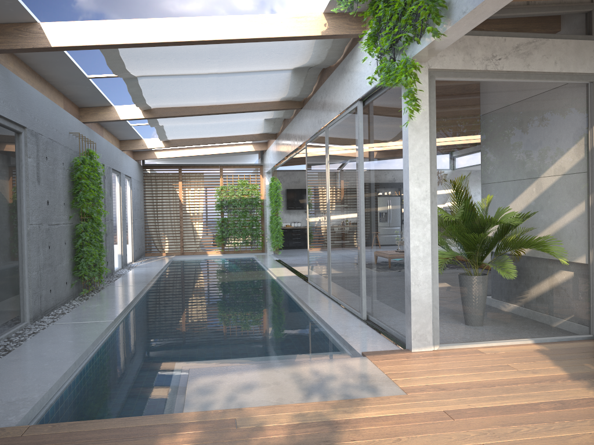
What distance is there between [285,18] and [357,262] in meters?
3.07

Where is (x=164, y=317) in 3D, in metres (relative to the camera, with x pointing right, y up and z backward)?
(-1.85, -1.32, -7.17)

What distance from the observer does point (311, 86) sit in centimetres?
895

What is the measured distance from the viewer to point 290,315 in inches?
280

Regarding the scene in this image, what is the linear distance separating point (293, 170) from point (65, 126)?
12.3 meters

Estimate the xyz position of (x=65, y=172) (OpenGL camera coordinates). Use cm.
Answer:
(-367, 80, -816)

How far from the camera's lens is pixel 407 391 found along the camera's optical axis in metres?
3.76

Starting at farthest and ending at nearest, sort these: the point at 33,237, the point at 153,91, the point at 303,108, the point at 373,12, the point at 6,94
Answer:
the point at 303,108 → the point at 153,91 → the point at 33,237 → the point at 6,94 → the point at 373,12

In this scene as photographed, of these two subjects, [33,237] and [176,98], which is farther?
[176,98]

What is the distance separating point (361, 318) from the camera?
6.46 metres

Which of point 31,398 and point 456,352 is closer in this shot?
point 31,398

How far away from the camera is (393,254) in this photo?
5.52m

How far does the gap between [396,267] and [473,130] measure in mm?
1590

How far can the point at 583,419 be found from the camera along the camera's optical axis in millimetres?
3194

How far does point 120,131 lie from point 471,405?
10918mm

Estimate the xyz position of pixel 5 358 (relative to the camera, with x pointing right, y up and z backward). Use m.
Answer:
(-2.79, -1.30, -4.93)

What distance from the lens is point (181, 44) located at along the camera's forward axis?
5.81m

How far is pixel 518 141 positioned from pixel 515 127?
0.46 ft

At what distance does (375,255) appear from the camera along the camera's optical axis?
6.15 meters

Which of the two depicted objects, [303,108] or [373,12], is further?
[303,108]

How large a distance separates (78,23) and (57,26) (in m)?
0.22

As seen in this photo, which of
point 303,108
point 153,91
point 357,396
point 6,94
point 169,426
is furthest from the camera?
point 303,108

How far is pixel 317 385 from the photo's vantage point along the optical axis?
3960 millimetres
